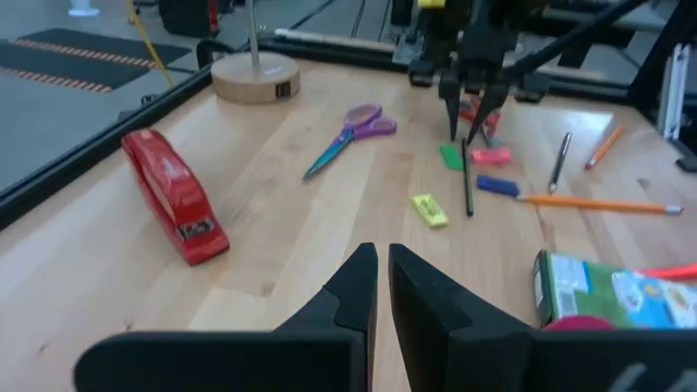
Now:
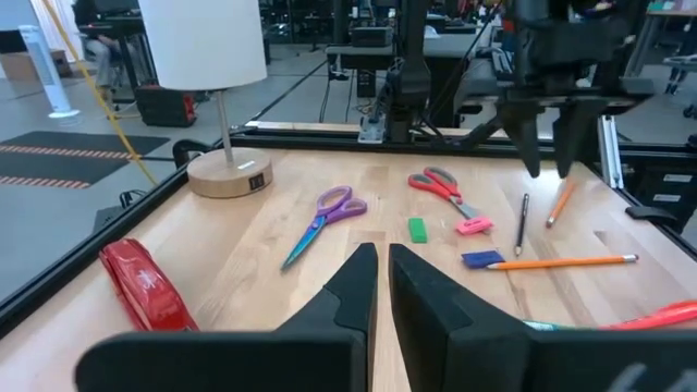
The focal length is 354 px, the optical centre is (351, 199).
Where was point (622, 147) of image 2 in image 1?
[687, 95]
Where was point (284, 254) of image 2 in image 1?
[308, 163]
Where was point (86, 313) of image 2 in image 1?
[110, 197]
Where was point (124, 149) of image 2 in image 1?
[147, 55]
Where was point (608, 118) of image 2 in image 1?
[680, 58]
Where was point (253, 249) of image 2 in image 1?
[276, 156]
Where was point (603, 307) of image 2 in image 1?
[635, 252]
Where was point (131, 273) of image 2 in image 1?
[154, 160]
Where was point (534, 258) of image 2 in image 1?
[567, 196]
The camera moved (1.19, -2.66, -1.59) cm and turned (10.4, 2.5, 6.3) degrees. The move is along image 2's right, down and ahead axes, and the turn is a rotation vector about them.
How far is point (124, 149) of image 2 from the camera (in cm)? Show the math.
In image 1: (147, 55)
Lens distortion: small
Without the rotation = (147, 55) rotated by (-10.4, -2.5, -6.3) degrees = (126, 146)
Parallax in y = 146 - 149 = -3 px, too small to triangulate
Depth by eye ≈ 305.2 cm
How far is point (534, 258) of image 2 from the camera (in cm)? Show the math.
In image 1: (567, 196)
Lens distortion: small
Without the rotation = (567, 196) rotated by (-10.4, -2.5, -6.3) degrees = (550, 237)
Parallax in y = 237 - 258 = -21 px
Pixels from centre = 237 - 199 = 38 px
Depth = (focal length · move down - pixels from centre · move ahead) / parallax = (354 · (-2.66) - 38 · (-1.59)) / (-21) = (-941.64 - (-60.42)) / (-21) = -881.22 / (-21) = 42.0 cm
